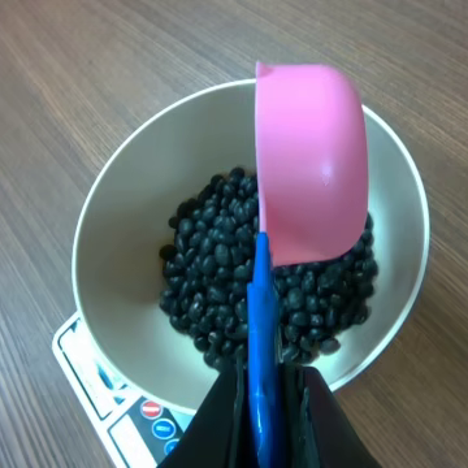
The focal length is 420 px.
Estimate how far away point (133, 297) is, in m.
0.23
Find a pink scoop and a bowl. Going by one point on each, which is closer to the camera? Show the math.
Pink scoop: at (311, 143), depth ≈ 12.4 cm
Bowl: at (193, 142), depth ≈ 24.7 cm
Compare the depths: 12.4 < 24.7
Closer to the camera: pink scoop
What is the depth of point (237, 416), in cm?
7.1
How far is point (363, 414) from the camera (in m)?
0.24
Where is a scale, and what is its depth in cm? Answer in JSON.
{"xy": [138, 428], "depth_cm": 25.0}
